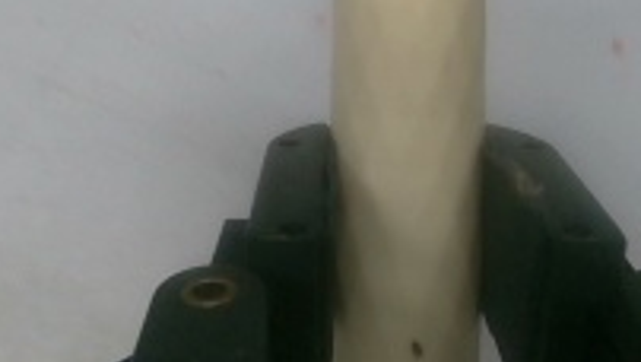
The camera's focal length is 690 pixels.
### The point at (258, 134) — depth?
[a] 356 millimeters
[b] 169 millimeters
[b] 169 millimeters

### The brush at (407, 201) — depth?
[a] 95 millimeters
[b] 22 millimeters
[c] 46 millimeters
[a] 95 millimeters

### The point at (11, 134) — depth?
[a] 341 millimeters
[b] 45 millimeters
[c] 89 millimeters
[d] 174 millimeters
[d] 174 millimeters

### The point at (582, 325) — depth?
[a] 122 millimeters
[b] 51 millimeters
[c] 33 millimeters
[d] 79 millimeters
[d] 79 millimeters

